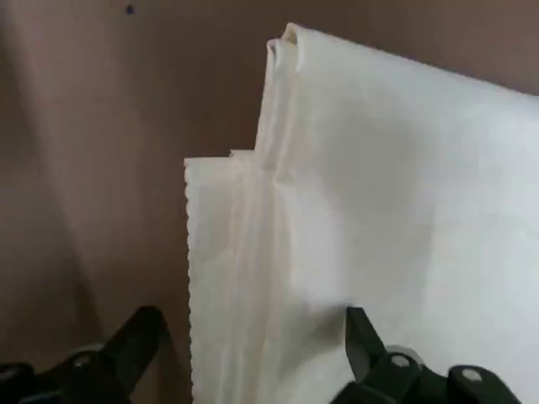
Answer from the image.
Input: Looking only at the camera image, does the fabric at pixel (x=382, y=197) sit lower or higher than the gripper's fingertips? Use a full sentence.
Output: In the camera image, the fabric at pixel (x=382, y=197) appears higher than the gripper's fingertips.
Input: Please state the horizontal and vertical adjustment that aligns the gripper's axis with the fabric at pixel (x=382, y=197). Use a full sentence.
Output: The sideways and vertical offset from the gripper's axis to the fabric at pixel (x=382, y=197) is 61 millimetres to the right and 55 millimetres up.
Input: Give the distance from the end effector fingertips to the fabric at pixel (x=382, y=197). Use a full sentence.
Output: Measured at the fingertips, my distance to the fabric is 82 millimetres.
